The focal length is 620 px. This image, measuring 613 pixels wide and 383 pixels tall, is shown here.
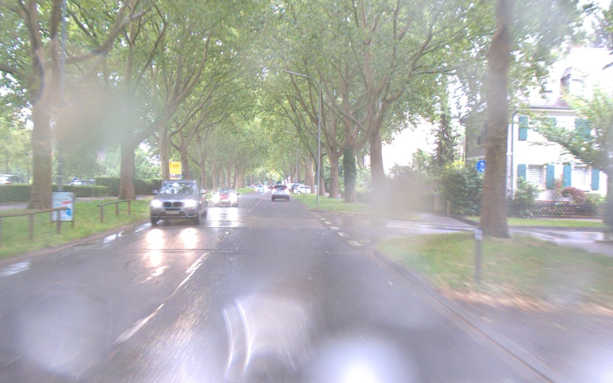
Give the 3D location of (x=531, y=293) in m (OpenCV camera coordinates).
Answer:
(3.06, 1.33, 8.53)

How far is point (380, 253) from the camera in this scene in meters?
13.7

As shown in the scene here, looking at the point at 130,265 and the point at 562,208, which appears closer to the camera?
the point at 130,265

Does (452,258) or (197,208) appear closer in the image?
(452,258)

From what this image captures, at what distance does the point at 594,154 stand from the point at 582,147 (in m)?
3.14

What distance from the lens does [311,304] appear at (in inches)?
319

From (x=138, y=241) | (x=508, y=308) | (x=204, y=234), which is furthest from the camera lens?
(x=204, y=234)

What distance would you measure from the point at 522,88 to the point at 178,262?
919 inches

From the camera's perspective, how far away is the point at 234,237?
1748 cm

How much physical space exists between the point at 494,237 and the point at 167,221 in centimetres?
1218

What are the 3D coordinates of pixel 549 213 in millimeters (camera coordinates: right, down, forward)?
(14793, 1249, 38254)

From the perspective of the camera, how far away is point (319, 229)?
20.7m

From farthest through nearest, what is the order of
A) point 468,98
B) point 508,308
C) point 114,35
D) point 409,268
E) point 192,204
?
point 468,98 > point 114,35 > point 192,204 > point 409,268 > point 508,308

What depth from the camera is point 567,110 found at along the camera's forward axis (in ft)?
134

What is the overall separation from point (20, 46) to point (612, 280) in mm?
35847

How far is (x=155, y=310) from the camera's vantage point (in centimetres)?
745

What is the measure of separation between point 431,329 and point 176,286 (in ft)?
13.4

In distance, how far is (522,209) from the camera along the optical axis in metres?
38.0

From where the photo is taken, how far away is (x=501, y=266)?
34.3 ft

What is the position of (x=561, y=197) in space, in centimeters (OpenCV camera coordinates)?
(1672, 39, 4114)

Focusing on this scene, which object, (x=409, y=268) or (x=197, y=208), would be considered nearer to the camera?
(x=409, y=268)

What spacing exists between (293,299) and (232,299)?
0.81 metres

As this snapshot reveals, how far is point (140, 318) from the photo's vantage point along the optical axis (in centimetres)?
696
